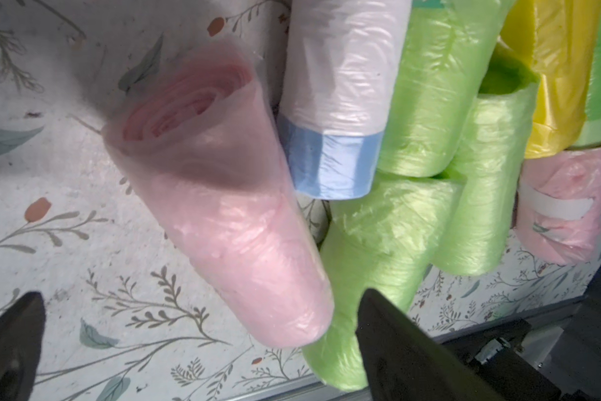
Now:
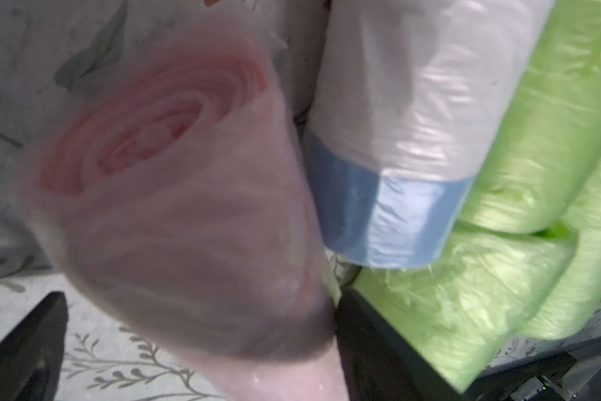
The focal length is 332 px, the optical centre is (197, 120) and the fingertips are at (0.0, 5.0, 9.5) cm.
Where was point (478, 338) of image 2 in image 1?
[407, 258]
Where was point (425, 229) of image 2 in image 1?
[355, 169]
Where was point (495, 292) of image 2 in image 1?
[414, 221]
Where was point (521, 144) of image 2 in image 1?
[412, 115]
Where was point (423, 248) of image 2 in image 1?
[356, 183]
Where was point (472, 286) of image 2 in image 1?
[399, 219]
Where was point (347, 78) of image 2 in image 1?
[299, 77]
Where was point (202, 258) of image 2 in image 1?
[219, 181]
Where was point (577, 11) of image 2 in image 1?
[431, 32]
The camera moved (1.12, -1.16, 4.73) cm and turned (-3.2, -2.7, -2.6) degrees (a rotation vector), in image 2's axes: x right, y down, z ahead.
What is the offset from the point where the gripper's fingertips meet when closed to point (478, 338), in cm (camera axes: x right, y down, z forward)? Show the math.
Same point in image 1: (407, 258)
Lens distortion: small
Corrected for the turn = (407, 258) rotated by (3.2, 2.7, 2.6) degrees = (418, 250)
Disparity in y = 250 - 338 = -88 px
Pixels from centre = 250 - 120 = 130 px
Depth = (focal length * move down - pixels from centre * move ahead) / disparity = (332 * (-1.16) - 130 * 4.73) / (-88) = (-385.12 - 614.9) / (-88) = -1000.02 / (-88) = 11.4 cm
Right of the camera ≈ 9.7 cm
Down from the camera ≈ 7.0 cm
From the fingertips = (right, down, depth) - fingertips = (9.7, 7.0, 11.4) - (0.0, 5.0, 9.5) = (9.7, 2.0, 1.9) cm
Would closing now pinch that exact spot? no
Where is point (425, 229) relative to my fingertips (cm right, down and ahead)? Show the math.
Same point in image 1: (355, 169)
Lens distortion: small
Corrected for the turn = (355, 169) rotated by (3.2, 2.7, 2.6) degrees = (371, 159)
Disparity in y = 159 - 229 = -70 px
Pixels from centre = 159 - 120 = 39 px
Depth = (focal length * move down - pixels from centre * move ahead) / disparity = (332 * (-1.16) - 39 * 4.73) / (-70) = (-385.12 - 184.47) / (-70) = -569.59 / (-70) = 8.1 cm
Right of the camera ≈ 5.6 cm
Down from the camera ≈ 2.5 cm
From the fingertips = (right, down, depth) - fingertips = (5.6, 2.5, 8.1) - (0.0, 5.0, 9.5) = (5.6, -2.5, -1.4) cm
Would closing now pinch that exact spot? no
